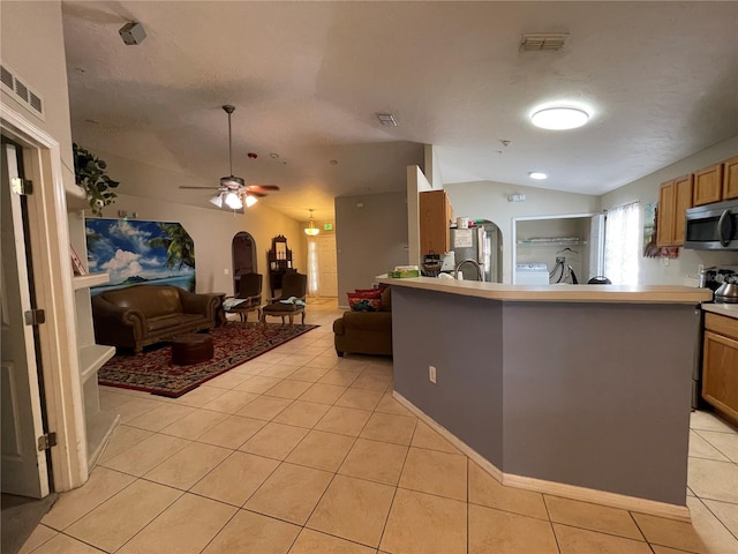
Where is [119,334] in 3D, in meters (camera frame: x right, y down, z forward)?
(-3.48, 0.80, 4.36)

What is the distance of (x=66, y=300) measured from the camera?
1.79 meters

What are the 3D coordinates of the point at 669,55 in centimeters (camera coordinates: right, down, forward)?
(173, -127, 180)

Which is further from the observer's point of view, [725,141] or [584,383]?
[725,141]

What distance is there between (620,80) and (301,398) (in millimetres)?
3480

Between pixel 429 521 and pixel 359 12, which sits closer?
pixel 429 521

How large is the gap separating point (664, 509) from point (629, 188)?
14.8 ft

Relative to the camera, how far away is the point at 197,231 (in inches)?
255

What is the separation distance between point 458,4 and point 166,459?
3270mm

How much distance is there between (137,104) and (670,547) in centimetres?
545

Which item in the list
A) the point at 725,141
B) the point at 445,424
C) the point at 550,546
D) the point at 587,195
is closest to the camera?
the point at 550,546

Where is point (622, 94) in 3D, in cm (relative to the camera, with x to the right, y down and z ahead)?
(181, -131, 224)

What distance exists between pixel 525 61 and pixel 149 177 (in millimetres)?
5877

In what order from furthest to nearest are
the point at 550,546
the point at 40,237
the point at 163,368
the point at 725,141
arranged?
the point at 163,368, the point at 725,141, the point at 40,237, the point at 550,546

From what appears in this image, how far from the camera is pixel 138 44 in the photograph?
243cm

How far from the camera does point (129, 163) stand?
16.7ft

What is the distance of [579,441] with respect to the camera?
5.45 feet

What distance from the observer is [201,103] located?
3.53m

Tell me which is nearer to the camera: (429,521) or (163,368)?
(429,521)

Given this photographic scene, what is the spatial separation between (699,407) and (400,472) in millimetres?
2576

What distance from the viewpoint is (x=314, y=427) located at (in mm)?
2438

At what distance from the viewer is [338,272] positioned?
785cm

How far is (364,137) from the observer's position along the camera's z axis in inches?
170
